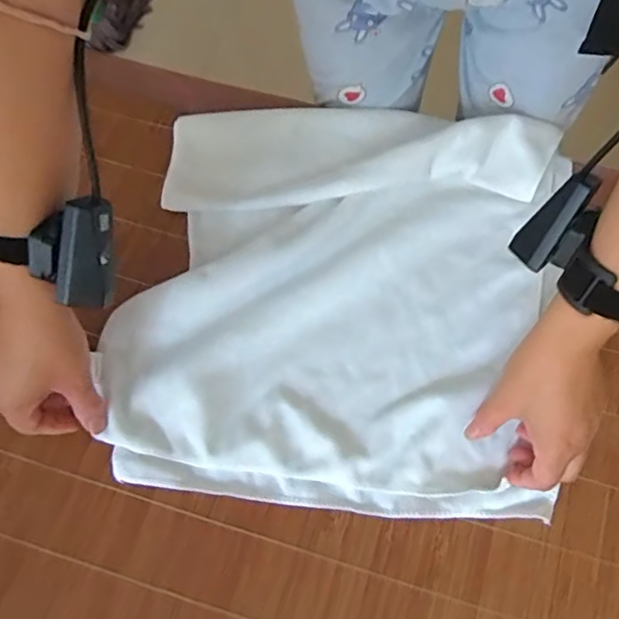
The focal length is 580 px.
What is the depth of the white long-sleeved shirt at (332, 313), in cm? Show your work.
Endpoints: (110, 316), (539, 313)
Physical span: about 40.4 cm
Apparent span = sqrt((539 - 110)^2 + (316 - 313)^2) = 429 px
Depth = focal length * physical span / apparent span = 580 * 40.4 / 429 = 54.6 cm
